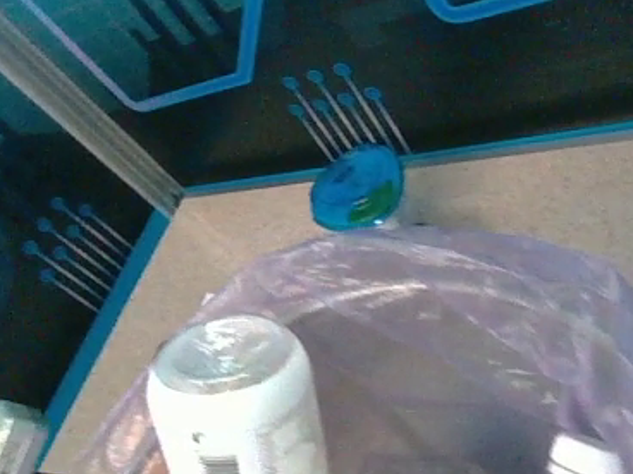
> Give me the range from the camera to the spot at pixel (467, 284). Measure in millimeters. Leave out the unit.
250
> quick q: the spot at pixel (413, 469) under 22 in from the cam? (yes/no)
yes
